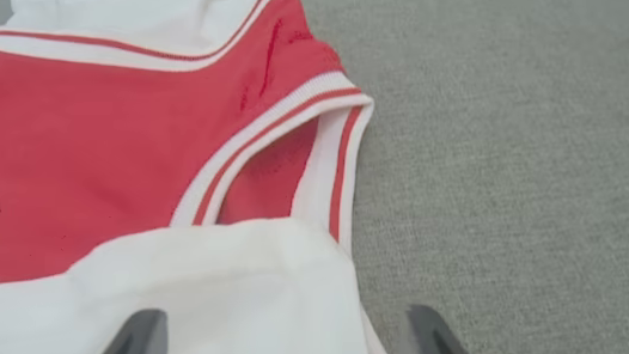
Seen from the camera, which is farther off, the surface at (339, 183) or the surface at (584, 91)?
surface at (584, 91)
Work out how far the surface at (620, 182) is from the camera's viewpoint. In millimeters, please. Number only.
208
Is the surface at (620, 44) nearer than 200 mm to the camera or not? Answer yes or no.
no
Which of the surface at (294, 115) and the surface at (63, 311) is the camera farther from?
surface at (294, 115)
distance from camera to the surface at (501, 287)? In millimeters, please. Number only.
179
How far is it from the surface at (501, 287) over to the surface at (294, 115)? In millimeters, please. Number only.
94
